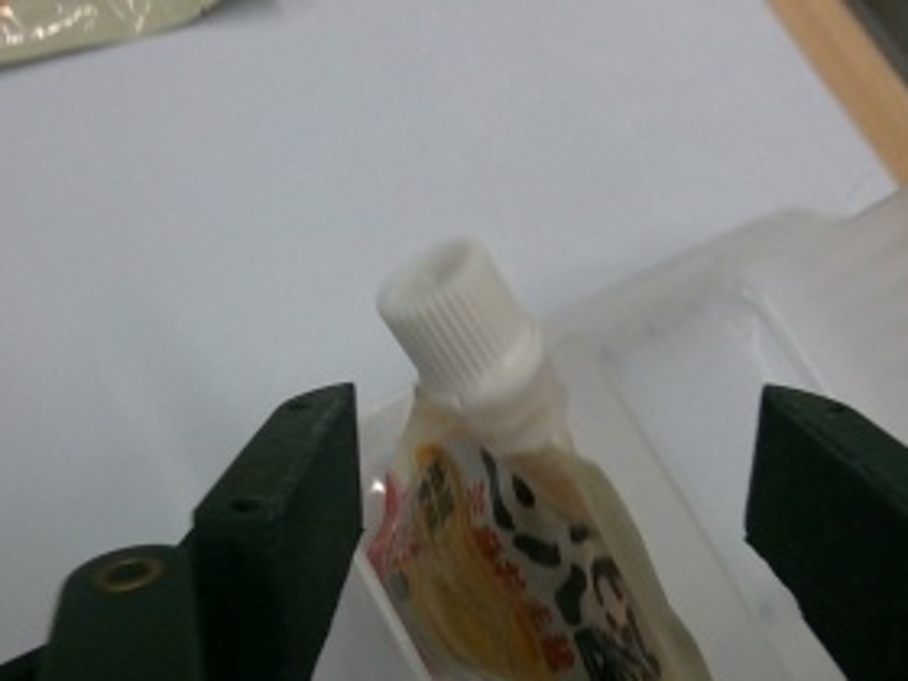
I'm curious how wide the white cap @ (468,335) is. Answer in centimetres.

1.8 centimetres

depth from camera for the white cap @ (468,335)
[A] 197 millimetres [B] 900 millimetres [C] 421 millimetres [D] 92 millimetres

D

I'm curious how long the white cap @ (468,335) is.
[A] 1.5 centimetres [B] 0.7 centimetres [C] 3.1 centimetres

C

